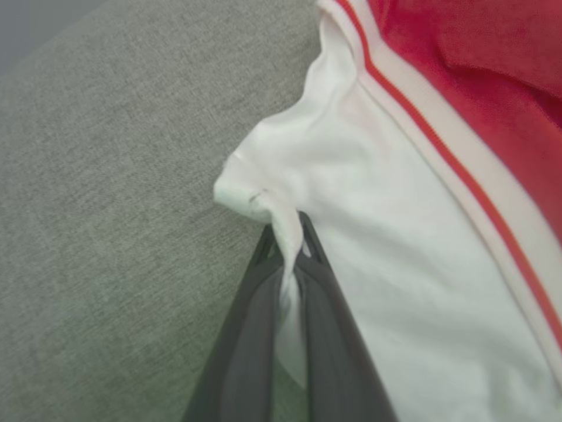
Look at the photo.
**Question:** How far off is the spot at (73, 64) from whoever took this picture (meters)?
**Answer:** 0.121 m.

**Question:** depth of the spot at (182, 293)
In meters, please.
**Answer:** 0.097 m.

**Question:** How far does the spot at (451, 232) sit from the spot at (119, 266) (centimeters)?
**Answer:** 11.2 cm.

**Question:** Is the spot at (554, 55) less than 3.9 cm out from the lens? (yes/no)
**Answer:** No.

